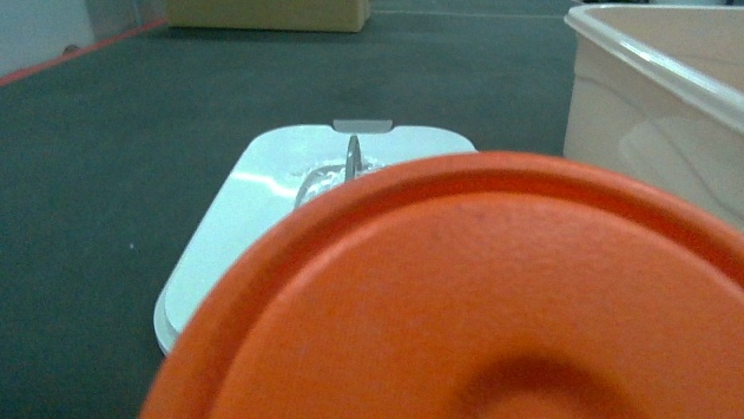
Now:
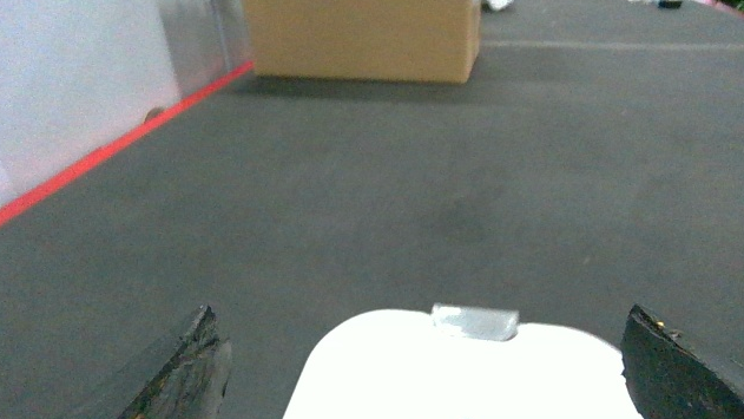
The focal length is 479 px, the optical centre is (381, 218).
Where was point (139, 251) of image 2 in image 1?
[88, 118]
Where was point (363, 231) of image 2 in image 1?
[279, 102]
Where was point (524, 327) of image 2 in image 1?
[397, 127]
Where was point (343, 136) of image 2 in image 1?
[256, 59]
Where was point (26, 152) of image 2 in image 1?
out of view
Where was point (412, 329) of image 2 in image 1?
[319, 131]
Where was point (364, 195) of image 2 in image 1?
[278, 86]
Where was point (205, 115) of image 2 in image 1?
[124, 49]
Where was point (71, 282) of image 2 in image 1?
[31, 133]
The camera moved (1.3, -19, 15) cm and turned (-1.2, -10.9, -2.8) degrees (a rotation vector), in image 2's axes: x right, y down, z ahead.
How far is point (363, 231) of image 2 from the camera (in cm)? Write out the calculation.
Same point in image 1: (279, 102)
Lens distortion: small
Corrected for the turn = (279, 102) rotated by (1.2, 10.9, 2.8) degrees = (377, 91)
Disparity in y = 91 - 231 = -140 px
Pixels from centre = 91 - 218 = -127 px
Depth = (focal length * move down - pixels from centre * move ahead) / disparity = (479 * (-19) - (-127) * 15) / (-140) = (-9101 - (-1905)) / (-140) = -7196 / (-140) = 51.4 cm
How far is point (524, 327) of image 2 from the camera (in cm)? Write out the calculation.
Same point in image 1: (397, 127)
Lens distortion: small
Corrected for the turn = (397, 127) rotated by (1.2, 10.9, 2.8) degrees = (495, 117)
Disparity in y = 117 - 327 = -210 px
Pixels from centre = 117 - 218 = -101 px
Depth = (focal length * move down - pixels from centre * move ahead) / disparity = (479 * (-19) - (-101) * 15) / (-210) = (-9101 - (-1515)) / (-210) = -7586 / (-210) = 36.1 cm
